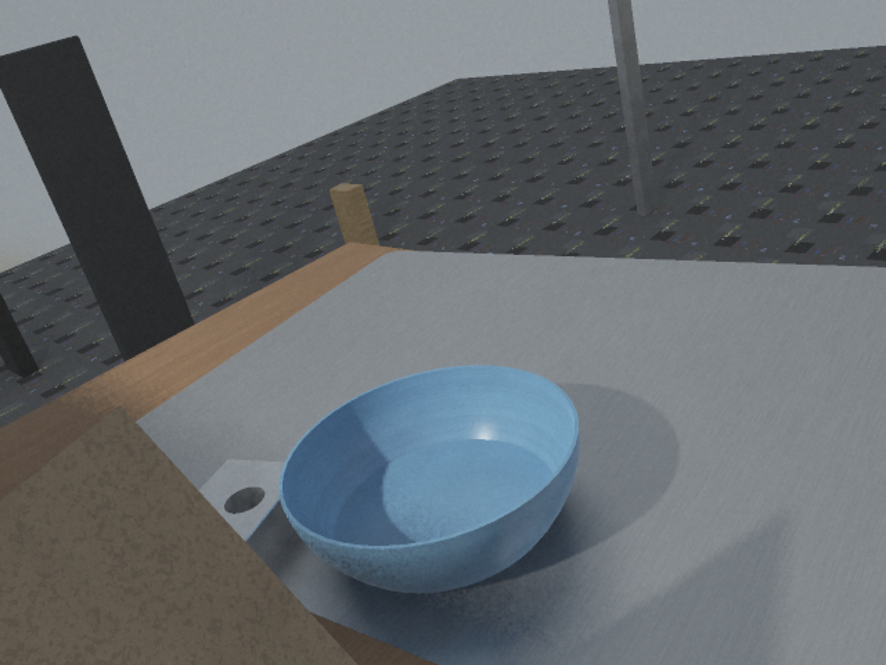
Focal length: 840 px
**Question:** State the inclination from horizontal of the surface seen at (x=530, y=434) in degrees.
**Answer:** 58 degrees

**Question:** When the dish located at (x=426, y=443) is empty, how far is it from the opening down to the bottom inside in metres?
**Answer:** 0.033 metres

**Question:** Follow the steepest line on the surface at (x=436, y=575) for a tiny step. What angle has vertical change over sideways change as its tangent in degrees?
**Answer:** 66 degrees

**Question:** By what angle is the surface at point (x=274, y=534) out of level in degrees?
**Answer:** 90 degrees

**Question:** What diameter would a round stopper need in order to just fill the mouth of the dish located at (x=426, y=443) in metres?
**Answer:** 0.124 metres

